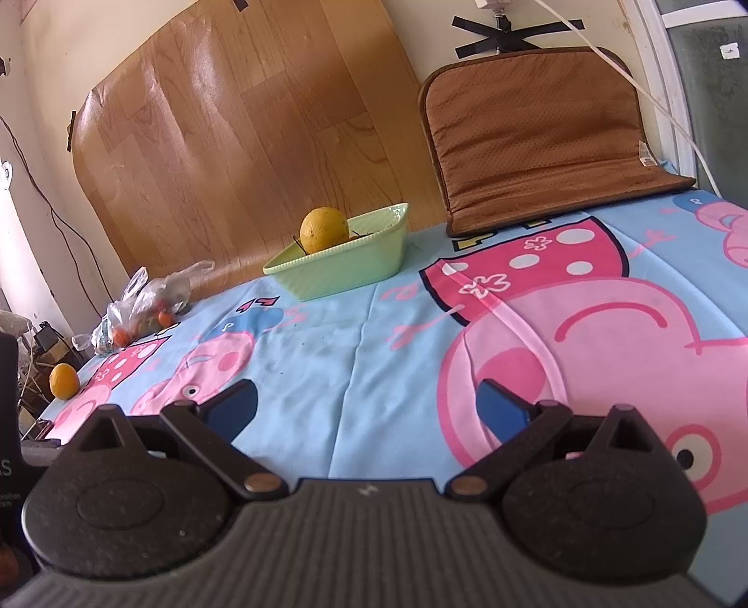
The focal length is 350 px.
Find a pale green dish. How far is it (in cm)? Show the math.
Position in the image: (364, 260)
Edge pixels: (276, 279), (405, 236)
Size in the image = √((405 - 276)² + (279 - 236)²) = 136 px
Real size ≈ 15.2 cm
Distance from the camera = focal length · real size / size in the image = 350 · 15.2 / 136 = 39.1 cm
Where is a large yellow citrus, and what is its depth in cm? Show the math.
Position in the image: (326, 227)
Edge pixels: (299, 236), (346, 219)
Size in the image = √((346 - 299)² + (236 - 219)²) = 50 px
Real size ≈ 6.2 cm
Distance from the camera = focal length · real size / size in the image = 350 · 6.2 / 50 = 43.4 cm
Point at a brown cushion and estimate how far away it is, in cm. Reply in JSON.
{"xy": [531, 133], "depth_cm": 44.3}
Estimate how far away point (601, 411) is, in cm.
13.6
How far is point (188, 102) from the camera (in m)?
0.501
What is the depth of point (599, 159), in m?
0.433
